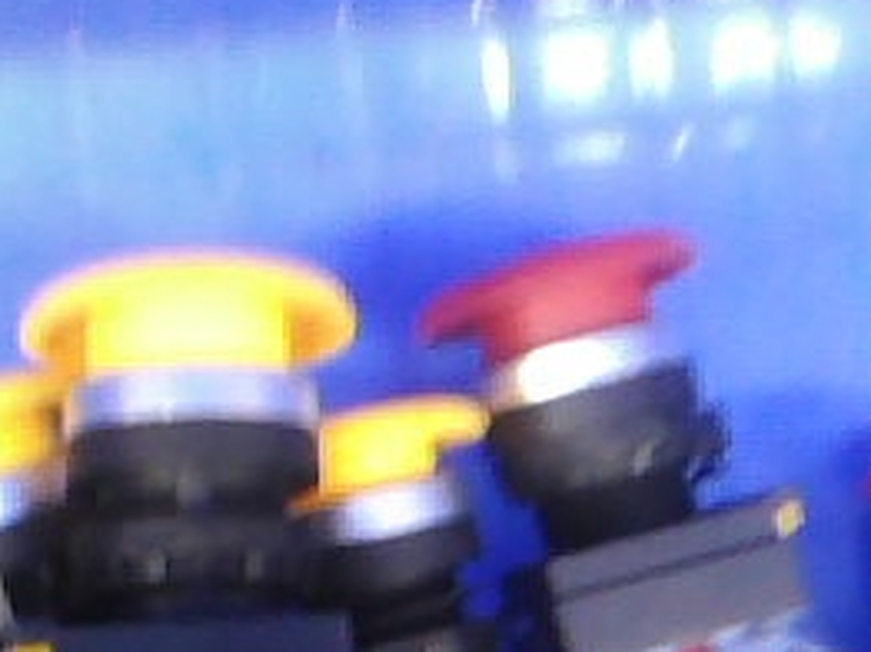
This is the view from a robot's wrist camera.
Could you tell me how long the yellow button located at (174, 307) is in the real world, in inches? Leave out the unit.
1.4
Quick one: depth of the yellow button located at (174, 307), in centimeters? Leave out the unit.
17.8
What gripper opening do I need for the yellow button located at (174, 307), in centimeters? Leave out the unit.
1.2
